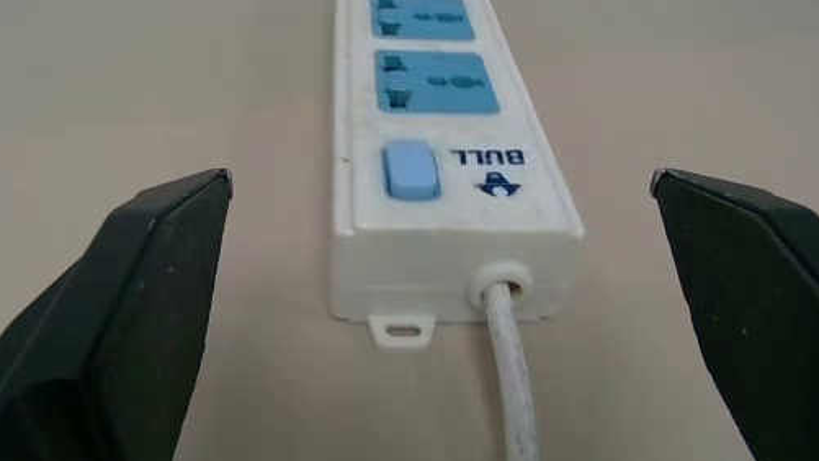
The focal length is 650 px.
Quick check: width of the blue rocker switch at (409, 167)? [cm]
Looks like 1.2 cm.

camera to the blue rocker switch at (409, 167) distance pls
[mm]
Estimated at 152 mm.

